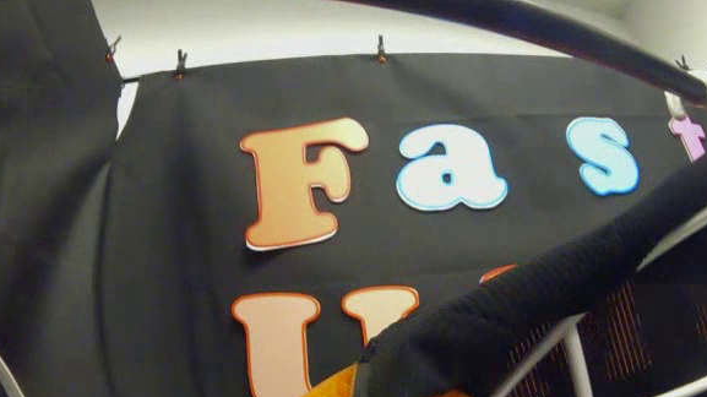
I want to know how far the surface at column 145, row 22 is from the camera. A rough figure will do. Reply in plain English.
The estimated depth of the surface at column 145, row 22 from the camera is 1.21 m.
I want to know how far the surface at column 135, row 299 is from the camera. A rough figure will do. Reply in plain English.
The estimated depth of the surface at column 135, row 299 from the camera is 0.69 m.
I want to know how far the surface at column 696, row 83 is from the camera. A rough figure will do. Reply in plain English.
The estimated depth of the surface at column 696, row 83 from the camera is 0.17 m.
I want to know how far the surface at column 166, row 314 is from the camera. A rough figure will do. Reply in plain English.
The estimated depth of the surface at column 166, row 314 from the camera is 0.70 m.
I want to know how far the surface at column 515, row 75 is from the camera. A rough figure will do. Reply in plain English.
The estimated depth of the surface at column 515, row 75 from the camera is 0.85 m.
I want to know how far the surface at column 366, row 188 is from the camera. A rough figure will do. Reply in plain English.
The estimated depth of the surface at column 366, row 188 from the camera is 0.78 m.
